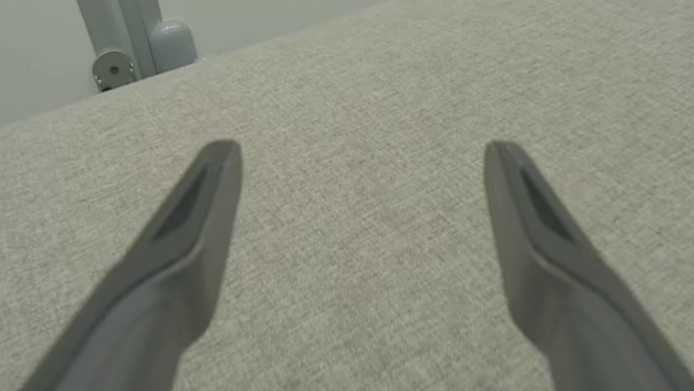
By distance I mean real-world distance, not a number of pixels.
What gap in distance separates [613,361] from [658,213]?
0.13 metres

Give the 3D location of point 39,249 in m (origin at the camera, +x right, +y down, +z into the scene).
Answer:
(-0.096, 0.017, 0.192)

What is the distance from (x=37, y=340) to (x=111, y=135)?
0.325 feet

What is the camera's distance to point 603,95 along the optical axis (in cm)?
23.6

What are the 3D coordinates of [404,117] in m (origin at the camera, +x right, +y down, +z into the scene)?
(0.022, -0.030, 0.232)

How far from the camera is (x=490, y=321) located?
0.534 feet

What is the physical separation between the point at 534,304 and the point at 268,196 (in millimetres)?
128

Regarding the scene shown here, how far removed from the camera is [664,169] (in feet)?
0.66

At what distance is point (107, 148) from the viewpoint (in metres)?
0.23

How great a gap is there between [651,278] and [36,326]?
6.64 inches

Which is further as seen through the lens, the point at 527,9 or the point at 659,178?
the point at 527,9

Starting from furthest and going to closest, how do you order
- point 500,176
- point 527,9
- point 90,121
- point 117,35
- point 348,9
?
point 348,9
point 117,35
point 527,9
point 90,121
point 500,176

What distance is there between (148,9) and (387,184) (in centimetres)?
44.4

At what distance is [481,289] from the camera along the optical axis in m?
0.17

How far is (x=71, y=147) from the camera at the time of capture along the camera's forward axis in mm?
237

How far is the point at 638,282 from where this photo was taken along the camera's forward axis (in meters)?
0.17

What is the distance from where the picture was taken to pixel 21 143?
0.24 meters

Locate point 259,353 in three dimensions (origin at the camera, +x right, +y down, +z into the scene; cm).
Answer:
(-2.2, 3.9, 15.9)

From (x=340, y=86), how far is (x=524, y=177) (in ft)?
0.54

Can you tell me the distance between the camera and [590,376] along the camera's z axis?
7.3 cm

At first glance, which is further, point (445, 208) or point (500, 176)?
point (445, 208)

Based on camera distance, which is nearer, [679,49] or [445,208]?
[445,208]

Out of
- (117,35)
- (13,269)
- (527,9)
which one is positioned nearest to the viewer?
(13,269)
